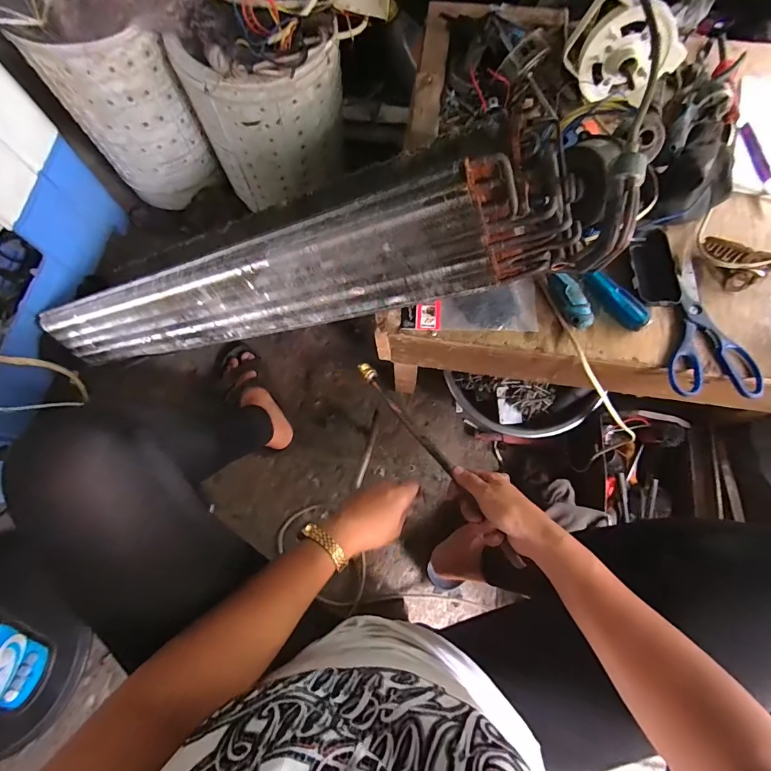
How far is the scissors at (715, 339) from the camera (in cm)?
49.3
